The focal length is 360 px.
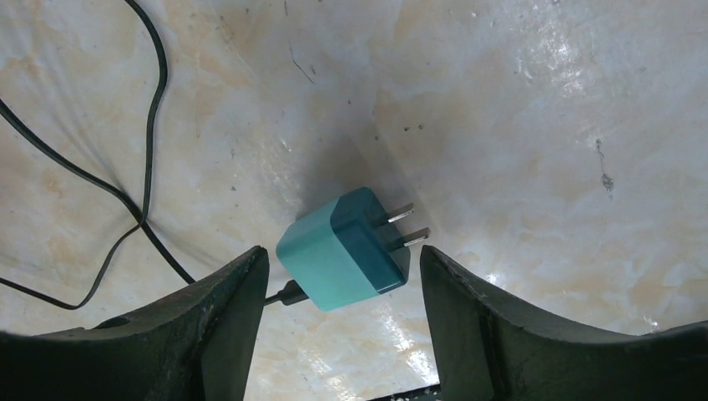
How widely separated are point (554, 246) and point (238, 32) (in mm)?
157

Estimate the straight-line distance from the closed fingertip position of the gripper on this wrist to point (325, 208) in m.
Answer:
0.022

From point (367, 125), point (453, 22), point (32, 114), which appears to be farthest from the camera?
point (32, 114)

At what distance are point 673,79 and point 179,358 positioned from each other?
0.167 metres

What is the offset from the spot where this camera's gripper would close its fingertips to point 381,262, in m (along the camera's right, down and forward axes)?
(0.014, 0.003, -0.007)

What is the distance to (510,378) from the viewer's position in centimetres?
6.6

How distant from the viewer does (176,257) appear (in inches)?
7.86

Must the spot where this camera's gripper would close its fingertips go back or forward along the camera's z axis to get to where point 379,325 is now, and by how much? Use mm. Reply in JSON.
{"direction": "forward", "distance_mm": 46}

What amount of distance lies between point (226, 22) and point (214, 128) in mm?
44

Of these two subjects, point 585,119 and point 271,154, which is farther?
point 271,154

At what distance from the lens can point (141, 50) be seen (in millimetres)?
148

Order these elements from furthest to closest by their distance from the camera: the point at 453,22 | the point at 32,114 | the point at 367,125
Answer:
the point at 32,114 > the point at 367,125 > the point at 453,22

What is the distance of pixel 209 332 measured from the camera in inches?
3.43

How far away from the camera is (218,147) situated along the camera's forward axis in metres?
0.163

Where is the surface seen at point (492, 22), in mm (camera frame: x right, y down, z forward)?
(47, -61, 122)

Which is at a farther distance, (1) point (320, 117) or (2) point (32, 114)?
(2) point (32, 114)

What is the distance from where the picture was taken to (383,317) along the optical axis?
7.56 inches

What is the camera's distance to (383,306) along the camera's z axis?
7.41 inches

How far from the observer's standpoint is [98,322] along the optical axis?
0.790 ft

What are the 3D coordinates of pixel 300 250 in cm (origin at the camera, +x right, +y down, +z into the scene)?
(-2.2, 1.9, 14.7)

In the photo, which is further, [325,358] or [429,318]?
[325,358]

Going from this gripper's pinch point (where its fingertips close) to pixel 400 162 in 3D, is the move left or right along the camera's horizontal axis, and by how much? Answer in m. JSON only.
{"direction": "right", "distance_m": 0.023}

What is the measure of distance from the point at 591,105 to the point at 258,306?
140mm

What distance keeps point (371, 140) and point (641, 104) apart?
0.318 feet

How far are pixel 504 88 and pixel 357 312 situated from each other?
129 mm

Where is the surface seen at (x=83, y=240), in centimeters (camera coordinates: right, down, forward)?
(-15.6, 2.2, 20.7)

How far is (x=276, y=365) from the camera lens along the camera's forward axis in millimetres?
227
